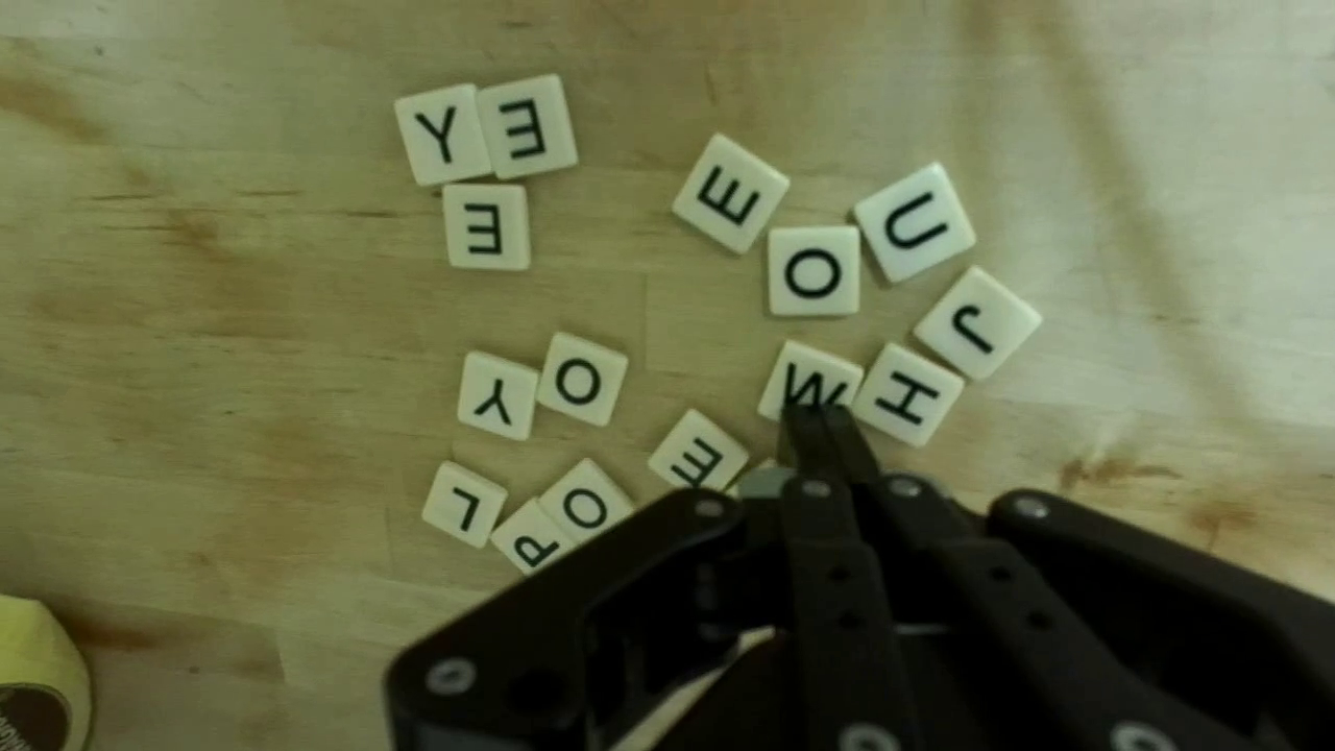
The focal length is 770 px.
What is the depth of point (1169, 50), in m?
0.141
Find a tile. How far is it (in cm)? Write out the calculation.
Pixel: (734, 189)
Endpoints: (706, 233), (754, 156)
Apparent span = √((754 - 706)² + (233 - 156)²) = 91 px
Actual span ≈ 1.9 cm
Depth = focal length · actual span / apparent span = 770 · 1.9 / 91 = 16.1 cm
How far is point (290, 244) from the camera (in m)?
0.187
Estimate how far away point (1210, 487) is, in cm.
16.7
